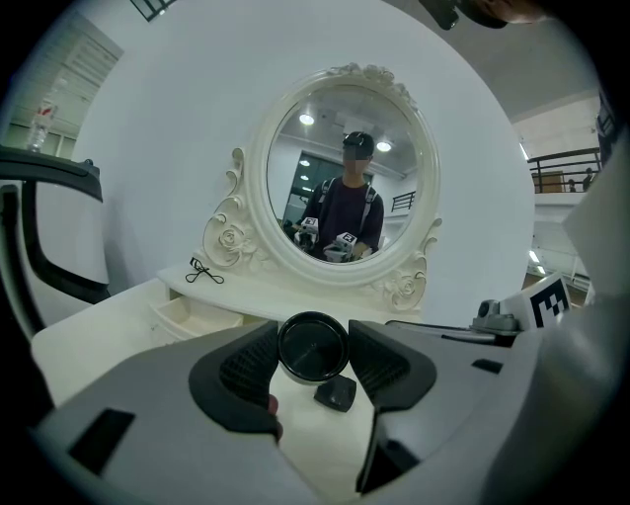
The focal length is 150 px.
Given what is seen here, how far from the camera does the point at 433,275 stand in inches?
16.74

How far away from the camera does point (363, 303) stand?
0.412m

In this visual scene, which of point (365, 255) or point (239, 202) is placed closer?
point (239, 202)

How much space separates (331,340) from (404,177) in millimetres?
512

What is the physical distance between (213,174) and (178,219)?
0.180 meters

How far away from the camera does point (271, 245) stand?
35.4 cm

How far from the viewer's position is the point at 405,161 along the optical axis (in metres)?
0.396

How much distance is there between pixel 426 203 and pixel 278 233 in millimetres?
439

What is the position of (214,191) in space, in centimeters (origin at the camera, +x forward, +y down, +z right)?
(34.0, -16.4, -26.8)

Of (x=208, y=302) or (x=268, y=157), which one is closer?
(x=208, y=302)

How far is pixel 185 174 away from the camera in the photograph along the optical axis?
0.330m

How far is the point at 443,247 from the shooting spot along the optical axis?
0.411m

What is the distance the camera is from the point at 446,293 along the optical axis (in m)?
0.451

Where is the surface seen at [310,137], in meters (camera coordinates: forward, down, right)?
(0.374, -0.336, -0.013)

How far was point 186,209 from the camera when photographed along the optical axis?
1.139 ft

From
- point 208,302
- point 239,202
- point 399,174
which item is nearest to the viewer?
point 208,302

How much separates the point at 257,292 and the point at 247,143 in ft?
1.224

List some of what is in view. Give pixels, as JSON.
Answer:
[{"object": "round black makeup jar", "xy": [312, 344]}]
